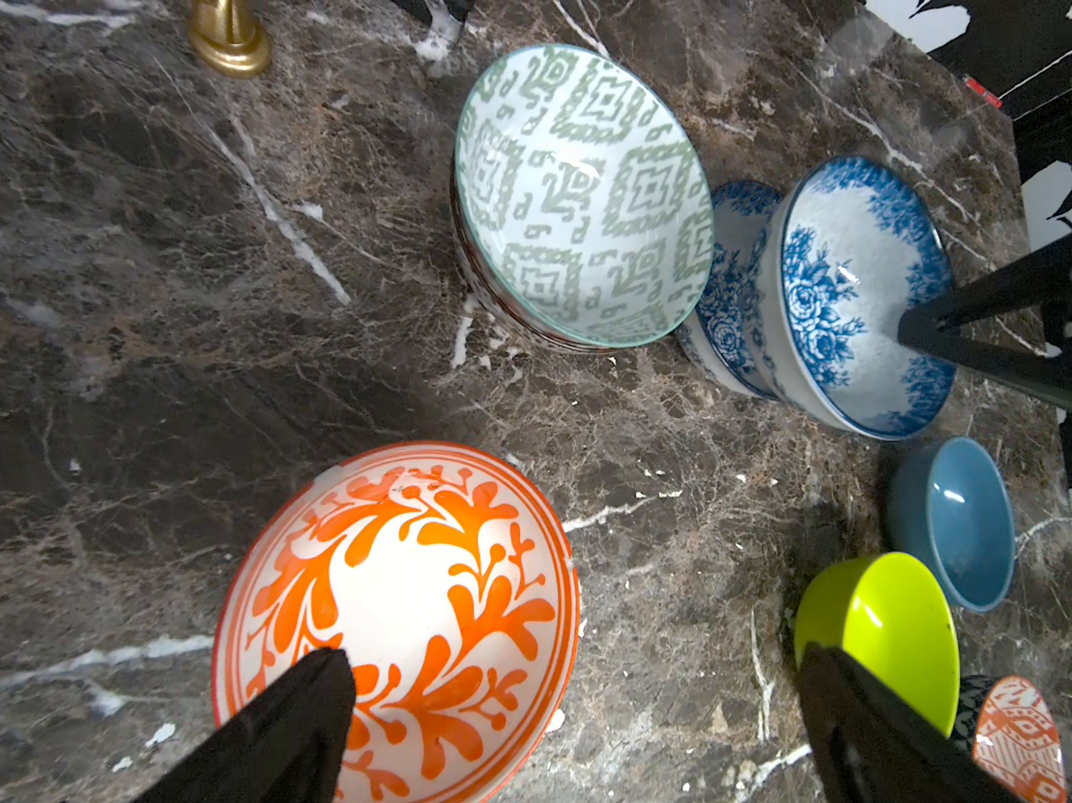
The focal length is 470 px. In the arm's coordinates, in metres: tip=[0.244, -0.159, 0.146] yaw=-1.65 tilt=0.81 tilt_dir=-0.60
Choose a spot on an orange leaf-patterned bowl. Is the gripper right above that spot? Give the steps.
Orange leaf-patterned bowl: at (395, 628)
Going straight down, the gripper lands at: (445, 586)
Gap right in the picture ≈ -0.019 m
Gap up in the picture ≈ -0.015 m
Picture right, in the arm's axes = (cos(yaw), sin(yaw)) = (cos(-1.65), sin(-1.65)) = (-0.079, -0.997)
Picture up, in the arm's axes = (-sin(yaw), cos(yaw)) = (0.997, -0.079)
Move = gap right * picture right + gap up * picture up = -0.019 * (-0.079, -0.997) + (-0.015) * (0.997, -0.079) = (-0.013, 0.020) m
Goal = tip + move = (0.244, -0.159) + (-0.013, 0.020) = (0.231, -0.139) m
Length of the move = sqrt((-0.013)^2 + 0.020^2) = 0.024 m
Lined up (within 0.02 m)? 0.024 >= 0.02, so no
